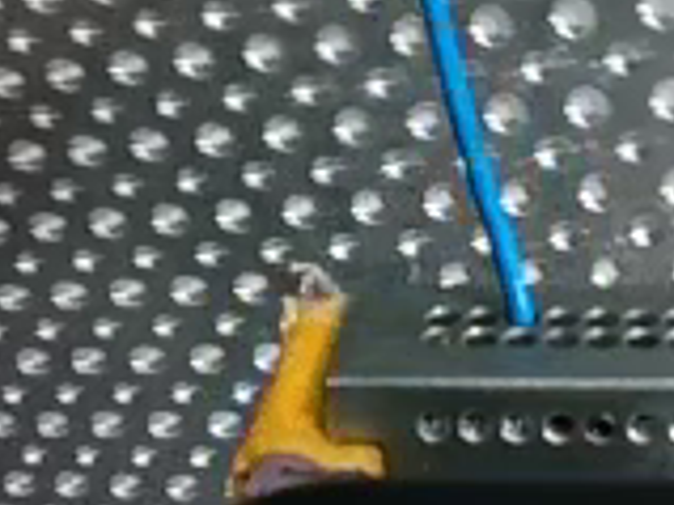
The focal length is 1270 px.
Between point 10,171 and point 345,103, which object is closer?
point 345,103

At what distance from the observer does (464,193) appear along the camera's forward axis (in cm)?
29.7

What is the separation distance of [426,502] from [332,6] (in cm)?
22.4

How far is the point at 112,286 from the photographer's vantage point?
359 mm

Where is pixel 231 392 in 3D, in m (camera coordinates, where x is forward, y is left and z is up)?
(0.353, 0.028, -0.038)

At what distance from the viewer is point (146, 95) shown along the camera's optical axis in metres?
0.332

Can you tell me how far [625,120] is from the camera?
273 mm

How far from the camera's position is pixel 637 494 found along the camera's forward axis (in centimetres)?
8.5

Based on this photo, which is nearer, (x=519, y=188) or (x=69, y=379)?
(x=519, y=188)

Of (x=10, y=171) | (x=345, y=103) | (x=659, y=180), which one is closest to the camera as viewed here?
(x=659, y=180)

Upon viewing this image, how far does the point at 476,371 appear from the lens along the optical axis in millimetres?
117

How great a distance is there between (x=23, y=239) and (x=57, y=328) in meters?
0.027

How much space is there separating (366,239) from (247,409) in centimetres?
6.6

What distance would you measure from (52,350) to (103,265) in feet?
0.117

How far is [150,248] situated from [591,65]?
0.135 m

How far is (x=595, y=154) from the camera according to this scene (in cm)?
27.9

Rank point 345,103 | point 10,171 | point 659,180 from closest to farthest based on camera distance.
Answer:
point 659,180, point 345,103, point 10,171

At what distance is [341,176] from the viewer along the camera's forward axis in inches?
12.30

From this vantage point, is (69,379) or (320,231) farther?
(69,379)

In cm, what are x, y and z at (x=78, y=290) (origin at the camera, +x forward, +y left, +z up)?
(36.8, 7.0, -1.1)

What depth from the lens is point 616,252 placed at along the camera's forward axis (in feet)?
0.932

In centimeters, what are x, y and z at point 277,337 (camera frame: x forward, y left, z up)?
(33.9, 1.5, -2.2)

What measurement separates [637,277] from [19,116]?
17.1 centimetres
